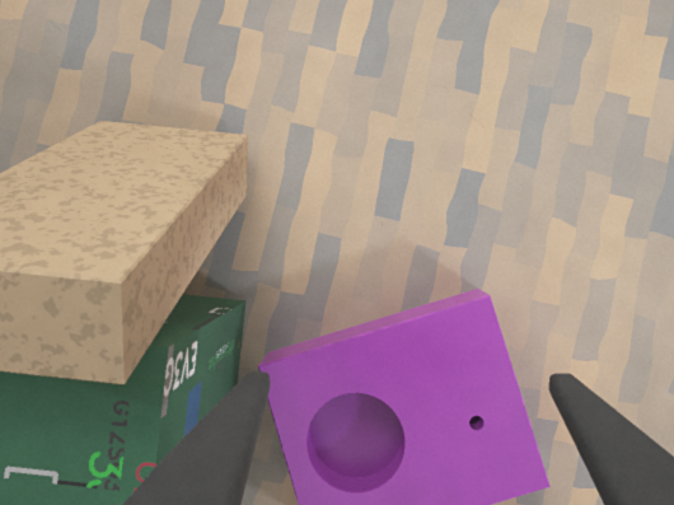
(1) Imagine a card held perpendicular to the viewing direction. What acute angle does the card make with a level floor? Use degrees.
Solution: 3
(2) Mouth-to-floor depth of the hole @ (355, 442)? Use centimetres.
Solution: 1.3
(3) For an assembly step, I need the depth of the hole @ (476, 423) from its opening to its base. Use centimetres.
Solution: 0.7
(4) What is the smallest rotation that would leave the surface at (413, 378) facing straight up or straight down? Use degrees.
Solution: 0
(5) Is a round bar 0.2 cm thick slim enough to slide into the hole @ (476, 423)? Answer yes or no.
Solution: Yes
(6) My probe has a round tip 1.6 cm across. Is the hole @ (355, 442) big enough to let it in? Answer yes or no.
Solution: Yes
